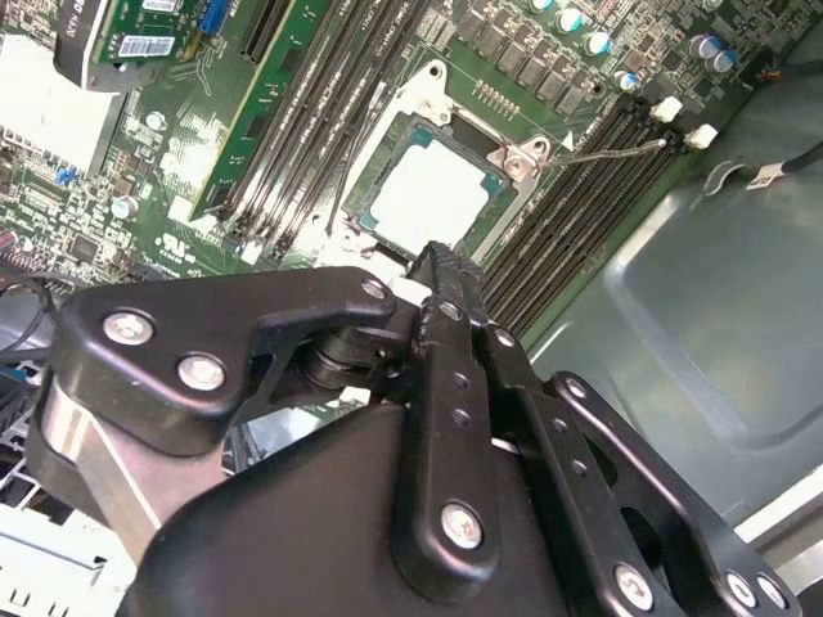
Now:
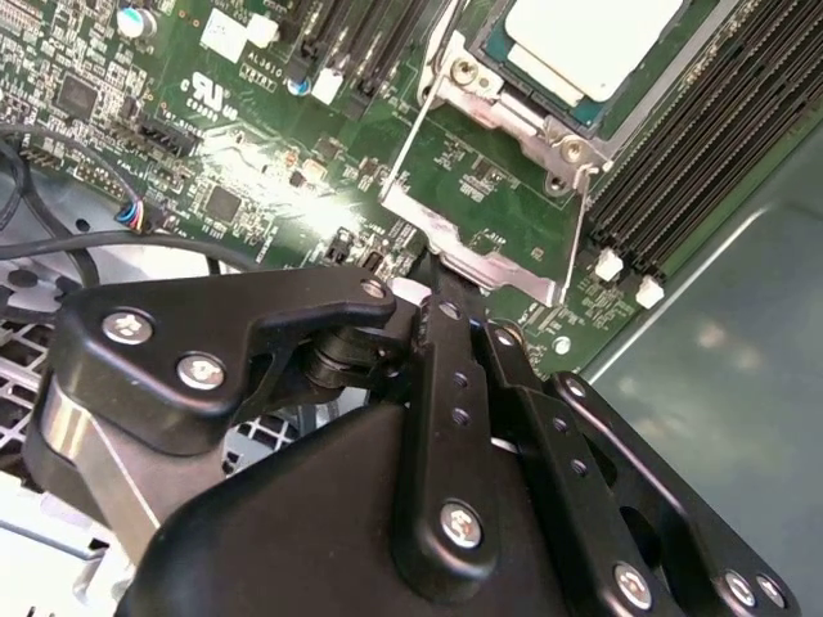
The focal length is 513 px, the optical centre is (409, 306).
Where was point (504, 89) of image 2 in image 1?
[377, 248]
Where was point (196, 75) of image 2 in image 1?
[165, 235]
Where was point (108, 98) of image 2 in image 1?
[105, 249]
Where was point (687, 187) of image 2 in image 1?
[514, 307]
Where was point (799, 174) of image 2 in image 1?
[588, 301]
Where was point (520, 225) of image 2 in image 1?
hidden
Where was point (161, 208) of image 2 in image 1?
hidden
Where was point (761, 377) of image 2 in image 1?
hidden
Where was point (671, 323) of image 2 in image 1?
hidden
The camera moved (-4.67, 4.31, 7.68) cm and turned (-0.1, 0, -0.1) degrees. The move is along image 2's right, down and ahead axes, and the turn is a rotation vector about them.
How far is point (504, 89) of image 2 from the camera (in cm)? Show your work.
Same point in image 1: (377, 248)
Lens distortion: small
Without the rotation = (377, 248) rotated by (0.1, 0, 0.1) degrees = (377, 247)
Parallax in y = 247 − 89 = 158 px
Pixels from centre = 247 − 306 = -59 px
Depth = (focal length × move down − pixels from centre × move ahead) / parallax = (513 × 4.31 − (-59) × 7.68) / 158 = (2211.03 − (-453.12)) / 158 = 2664.15 / 158 = 16.9 cm
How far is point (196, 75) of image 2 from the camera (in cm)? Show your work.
Same point in image 1: (165, 235)
Lens distortion: small
Without the rotation = (165, 235) rotated by (0.1, 0, 0.1) degrees = (165, 234)
Parallax in y = 234 − 75 = 159 px
Pixels from centre = 234 − 306 = -72 px
Depth = (focal length × move down − pixels from centre × move ahead) / parallax = (513 × 4.31 − (-72) × 7.68) / 159 = (2211.03 − (-552.96)) / 159 = 2763.99 / 159 = 17.4 cm
